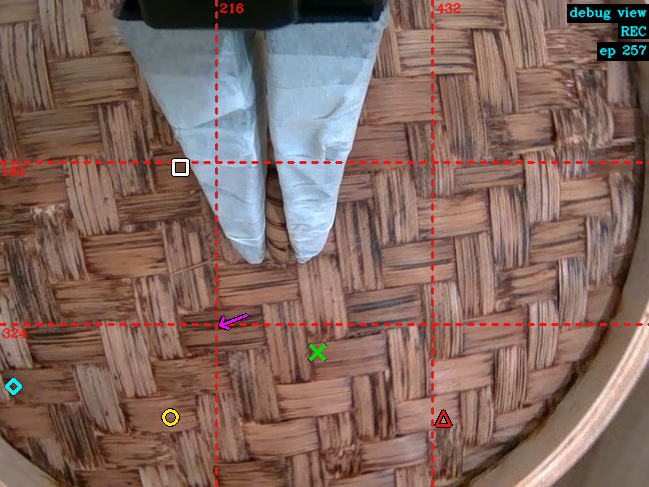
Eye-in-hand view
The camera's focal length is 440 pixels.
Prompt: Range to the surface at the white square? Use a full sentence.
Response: The surface at the white square appears at a camera distance of 5.7in.

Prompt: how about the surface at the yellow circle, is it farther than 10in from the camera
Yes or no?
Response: no

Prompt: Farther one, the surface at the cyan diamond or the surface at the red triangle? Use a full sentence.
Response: Looking at the surface at the cyan diamond and the surface at the red triangle, the one further back is the surface at the red triangle.

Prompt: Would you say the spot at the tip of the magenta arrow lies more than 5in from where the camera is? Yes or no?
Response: yes

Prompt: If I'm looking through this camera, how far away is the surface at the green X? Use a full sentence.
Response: The photo places the surface at the green X at a depth of 6.4in.

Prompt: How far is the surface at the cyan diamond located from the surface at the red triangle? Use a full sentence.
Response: The distance from the surface at the cyan diamond to the surface at the red triangle is 6.3in.

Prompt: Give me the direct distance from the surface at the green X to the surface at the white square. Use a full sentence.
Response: Between the surface at the green X and the surface at the white square, the distance is 3.2in.

